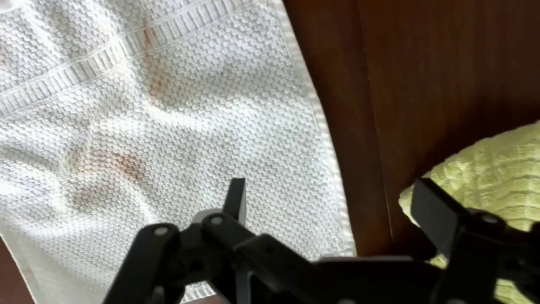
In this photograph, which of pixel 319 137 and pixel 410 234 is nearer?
pixel 319 137

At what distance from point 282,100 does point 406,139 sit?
93 mm

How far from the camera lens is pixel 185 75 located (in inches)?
8.47

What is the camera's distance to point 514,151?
160mm

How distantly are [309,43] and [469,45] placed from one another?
10.2 centimetres

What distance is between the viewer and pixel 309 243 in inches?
9.72

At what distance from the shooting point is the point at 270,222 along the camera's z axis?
0.250 meters

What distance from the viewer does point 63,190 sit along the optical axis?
24.5 cm

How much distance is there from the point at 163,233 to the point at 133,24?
6.35 inches

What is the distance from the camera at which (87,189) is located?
251 millimetres

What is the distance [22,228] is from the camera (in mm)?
272

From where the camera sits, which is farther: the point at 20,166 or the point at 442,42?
the point at 20,166

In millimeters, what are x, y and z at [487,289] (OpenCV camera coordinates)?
(51, 32, 74)

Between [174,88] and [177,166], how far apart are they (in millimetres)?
59

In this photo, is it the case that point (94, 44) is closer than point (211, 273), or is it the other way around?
point (211, 273)

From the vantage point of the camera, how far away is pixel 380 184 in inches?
9.21

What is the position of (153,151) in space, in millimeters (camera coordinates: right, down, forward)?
(-90, -2, 237)

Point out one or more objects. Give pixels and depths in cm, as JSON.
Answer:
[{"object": "green towel", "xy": [498, 173], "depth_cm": 16.0}]
